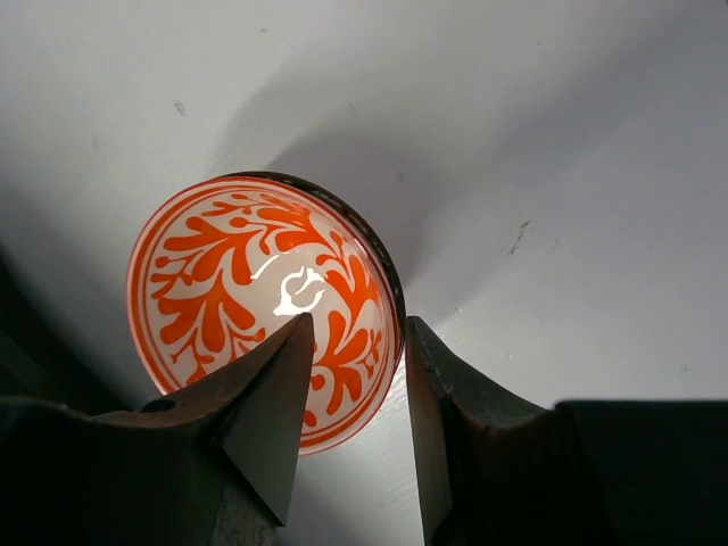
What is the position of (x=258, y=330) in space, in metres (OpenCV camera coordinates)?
(-0.056, 0.029, 0.222)

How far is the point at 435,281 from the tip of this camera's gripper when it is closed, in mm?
90

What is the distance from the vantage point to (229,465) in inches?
2.66

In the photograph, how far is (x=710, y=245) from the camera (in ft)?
0.68

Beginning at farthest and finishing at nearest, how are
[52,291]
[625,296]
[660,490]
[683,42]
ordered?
1. [52,291]
2. [625,296]
3. [683,42]
4. [660,490]

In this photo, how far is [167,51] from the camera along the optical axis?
8.63 inches

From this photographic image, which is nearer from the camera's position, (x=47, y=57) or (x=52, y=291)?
(x=47, y=57)

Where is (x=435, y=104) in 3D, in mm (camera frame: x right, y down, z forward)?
(29, -78, 208)

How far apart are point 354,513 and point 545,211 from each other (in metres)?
0.21

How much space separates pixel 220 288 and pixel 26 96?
15.3 centimetres

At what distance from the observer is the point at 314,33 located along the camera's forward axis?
0.680 feet

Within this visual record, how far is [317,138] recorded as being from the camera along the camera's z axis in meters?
0.22

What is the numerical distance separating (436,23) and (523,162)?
0.243ft

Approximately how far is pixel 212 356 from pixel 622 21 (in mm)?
235

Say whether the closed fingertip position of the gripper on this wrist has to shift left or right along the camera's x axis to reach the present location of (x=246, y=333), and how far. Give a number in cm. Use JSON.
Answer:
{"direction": "left", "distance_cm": 5.7}

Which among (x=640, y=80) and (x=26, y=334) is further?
(x=26, y=334)

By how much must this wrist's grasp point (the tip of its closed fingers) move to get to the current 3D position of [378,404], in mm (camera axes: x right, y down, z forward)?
(7, 32, 21)

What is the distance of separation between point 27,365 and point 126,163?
11.6 centimetres

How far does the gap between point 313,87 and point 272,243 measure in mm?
78

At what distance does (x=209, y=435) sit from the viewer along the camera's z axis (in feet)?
0.20

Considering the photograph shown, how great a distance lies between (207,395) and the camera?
0.08 meters

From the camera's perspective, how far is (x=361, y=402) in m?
0.18

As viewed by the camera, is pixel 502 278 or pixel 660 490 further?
pixel 502 278

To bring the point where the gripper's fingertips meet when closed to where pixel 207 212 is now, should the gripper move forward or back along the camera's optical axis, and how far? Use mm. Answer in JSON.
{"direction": "forward", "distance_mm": 31}

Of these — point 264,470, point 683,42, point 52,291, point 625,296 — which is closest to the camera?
point 264,470

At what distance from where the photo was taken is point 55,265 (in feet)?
0.86

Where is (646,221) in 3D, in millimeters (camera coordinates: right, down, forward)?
(128, -23, 207)
